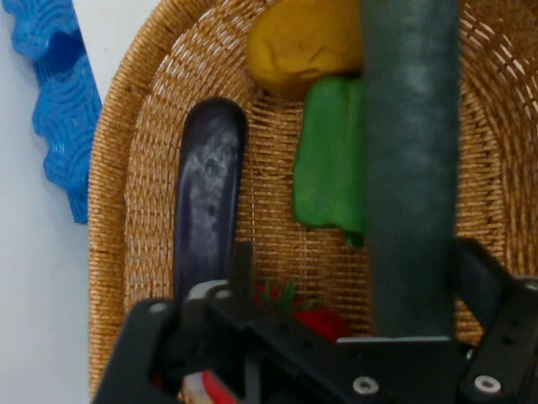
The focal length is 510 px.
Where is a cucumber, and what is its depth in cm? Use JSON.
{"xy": [409, 168], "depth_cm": 17.5}
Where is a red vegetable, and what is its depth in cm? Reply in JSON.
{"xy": [324, 323], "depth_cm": 27.5}
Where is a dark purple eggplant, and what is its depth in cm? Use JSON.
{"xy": [208, 186], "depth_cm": 28.5}
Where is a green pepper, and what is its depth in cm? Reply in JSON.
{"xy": [329, 161], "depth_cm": 23.9}
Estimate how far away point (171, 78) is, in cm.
29.6
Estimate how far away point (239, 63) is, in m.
0.307
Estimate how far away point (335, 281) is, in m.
0.299
